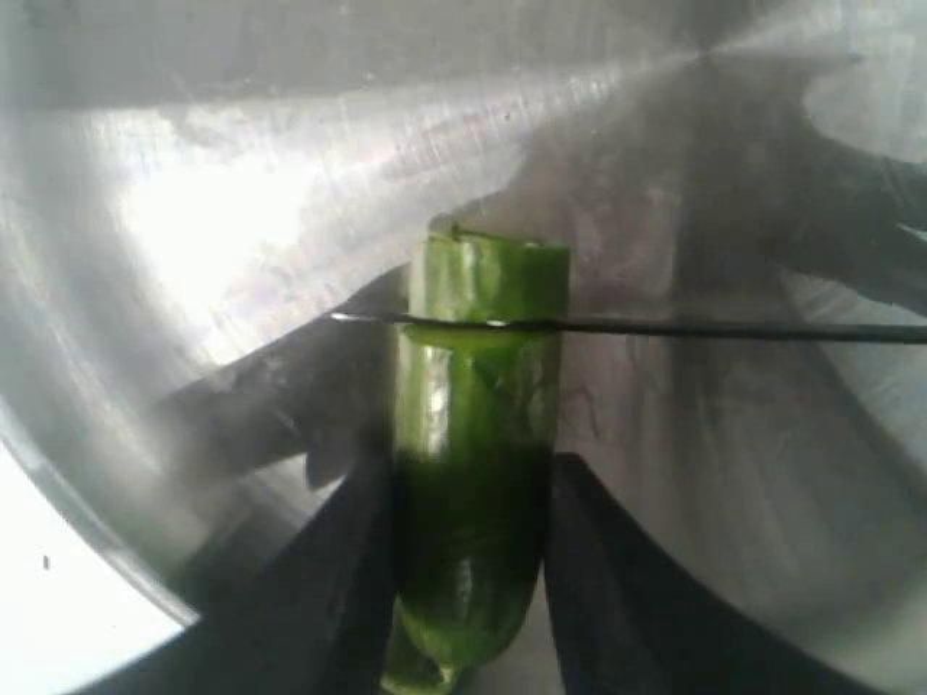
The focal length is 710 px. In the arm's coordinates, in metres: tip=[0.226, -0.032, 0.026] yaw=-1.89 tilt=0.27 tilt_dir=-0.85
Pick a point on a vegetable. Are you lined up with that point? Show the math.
Vegetable: at (477, 479)
Where the gripper would land: (471, 505)
Error right in the picture: about -0.002 m
Error up in the picture: about 0.011 m
Picture right, in the arm's axes = (cos(yaw), sin(yaw)) = (cos(-1.89), sin(-1.89)) = (-0.314, -0.949)
Picture up, in the arm's axes = (-sin(yaw), cos(yaw)) = (0.949, -0.314)
Move = error right * picture right + error up * picture up = -0.002 * (-0.314, -0.949) + 0.011 * (0.949, -0.314) = (0.011, -0.002) m
New position = tip + move = (0.226, -0.032) + (0.011, -0.002) = (0.237, -0.034) m
Distance to move = sqrt(0.011^2 + (-0.002)^2) = 0.011 m
Lined up (within 0.02 m)? 0.011 < 0.02, so yes
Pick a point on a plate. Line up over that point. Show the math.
Plate: at (204, 261)
Where the gripper would land: (471, 505)
Error right in the picture: about -0.043 m
Error up in the picture: about 0.040 m
Picture right, in the arm's axes = (cos(yaw), sin(yaw)) = (cos(-1.89), sin(-1.89)) = (-0.314, -0.949)
Picture up, in the arm's axes = (-sin(yaw), cos(yaw)) = (0.949, -0.314)
Move = error right * picture right + error up * picture up = -0.043 * (-0.314, -0.949) + 0.040 * (0.949, -0.314) = (0.051, 0.028) m
New position = tip + move = (0.226, -0.032) + (0.051, 0.028) = (0.277, -0.004) m
Distance to move = sqrt(0.051^2 + 0.028^2) = 0.058 m
Lined up before the move (within 0.02 m)? 0.058 >= 0.02, so no
